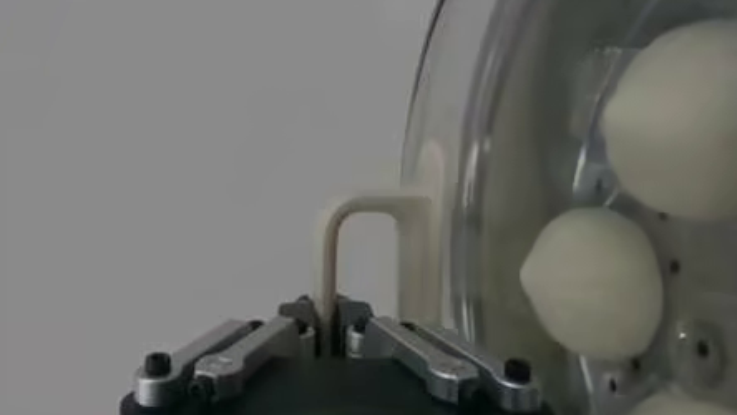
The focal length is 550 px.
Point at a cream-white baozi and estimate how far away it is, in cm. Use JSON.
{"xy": [591, 284], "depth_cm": 26.5}
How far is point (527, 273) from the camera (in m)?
0.288
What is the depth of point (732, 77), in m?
0.215
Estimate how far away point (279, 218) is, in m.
0.515
